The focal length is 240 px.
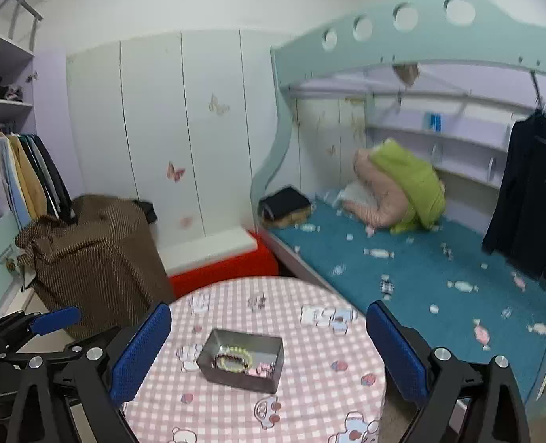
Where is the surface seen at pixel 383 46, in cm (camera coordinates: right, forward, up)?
(43.7, 70.4, 69.4)

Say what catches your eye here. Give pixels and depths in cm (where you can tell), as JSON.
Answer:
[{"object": "tin", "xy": [241, 377], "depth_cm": 35.1}, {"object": "bracelets", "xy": [234, 359]}]

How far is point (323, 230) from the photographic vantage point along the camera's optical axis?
1.524 metres

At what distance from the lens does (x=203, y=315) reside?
0.566 meters

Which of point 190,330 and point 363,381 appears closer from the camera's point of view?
point 363,381

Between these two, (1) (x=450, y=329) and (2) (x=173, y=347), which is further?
(1) (x=450, y=329)

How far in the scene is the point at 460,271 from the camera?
3.167 feet

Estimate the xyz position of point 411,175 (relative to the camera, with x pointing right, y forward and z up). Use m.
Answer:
(0.861, 1.335, 0.298)

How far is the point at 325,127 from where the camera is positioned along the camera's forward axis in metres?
1.823

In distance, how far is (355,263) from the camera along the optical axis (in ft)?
3.838

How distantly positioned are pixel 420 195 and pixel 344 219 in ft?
1.834

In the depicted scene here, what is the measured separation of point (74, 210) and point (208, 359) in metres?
1.330

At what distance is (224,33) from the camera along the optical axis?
1255 millimetres

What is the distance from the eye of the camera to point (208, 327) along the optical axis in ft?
1.743

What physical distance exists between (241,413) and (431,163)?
1795mm

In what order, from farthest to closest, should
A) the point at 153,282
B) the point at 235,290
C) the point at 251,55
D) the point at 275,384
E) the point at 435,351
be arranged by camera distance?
the point at 251,55 > the point at 153,282 > the point at 235,290 > the point at 275,384 > the point at 435,351

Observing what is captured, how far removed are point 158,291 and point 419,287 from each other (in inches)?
46.94

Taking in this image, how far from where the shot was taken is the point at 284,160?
5.790 ft
